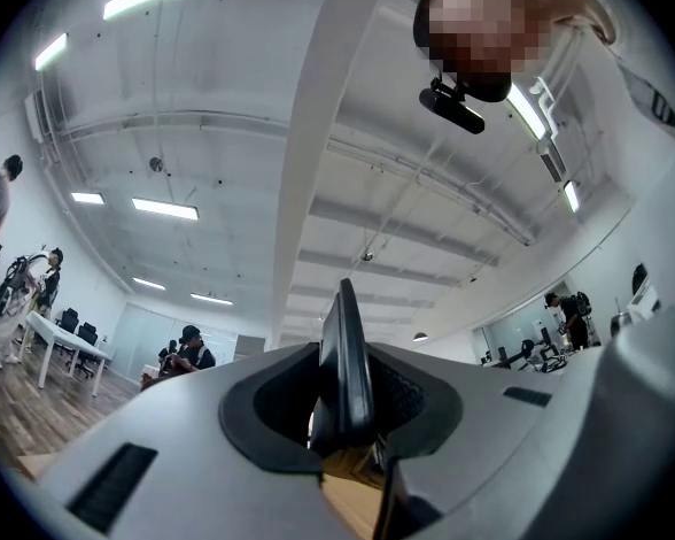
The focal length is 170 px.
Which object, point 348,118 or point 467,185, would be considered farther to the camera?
point 467,185

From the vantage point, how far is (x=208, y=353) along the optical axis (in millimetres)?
1790

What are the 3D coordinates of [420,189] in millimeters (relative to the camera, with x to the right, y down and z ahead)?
(1423, -1368, 2622)

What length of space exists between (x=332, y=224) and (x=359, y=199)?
0.797m

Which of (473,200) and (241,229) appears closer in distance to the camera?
(473,200)

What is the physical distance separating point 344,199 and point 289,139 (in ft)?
7.145

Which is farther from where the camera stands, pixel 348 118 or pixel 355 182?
pixel 355 182

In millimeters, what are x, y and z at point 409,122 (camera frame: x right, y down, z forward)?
(917, -1857, 1685)

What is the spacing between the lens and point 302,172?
94.5cm

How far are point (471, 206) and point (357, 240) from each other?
7.920ft

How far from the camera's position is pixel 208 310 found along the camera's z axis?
5.178 meters

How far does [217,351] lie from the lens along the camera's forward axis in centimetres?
467.9

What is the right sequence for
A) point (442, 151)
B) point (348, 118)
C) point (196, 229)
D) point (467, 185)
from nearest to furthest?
point (348, 118)
point (442, 151)
point (467, 185)
point (196, 229)

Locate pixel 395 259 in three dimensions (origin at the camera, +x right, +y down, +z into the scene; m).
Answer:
(1.501, -0.276, 4.373)

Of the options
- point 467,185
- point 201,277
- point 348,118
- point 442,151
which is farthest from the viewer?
point 201,277

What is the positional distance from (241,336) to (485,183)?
7.476m

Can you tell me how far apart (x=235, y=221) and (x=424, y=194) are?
3596 mm

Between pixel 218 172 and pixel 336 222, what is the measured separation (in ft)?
7.277

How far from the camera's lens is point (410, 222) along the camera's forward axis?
10.793ft

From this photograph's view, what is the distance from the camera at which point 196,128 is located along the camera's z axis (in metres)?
1.472

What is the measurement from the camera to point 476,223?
3.282 metres

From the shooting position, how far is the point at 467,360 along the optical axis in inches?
200.17

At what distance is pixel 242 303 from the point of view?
5.835m
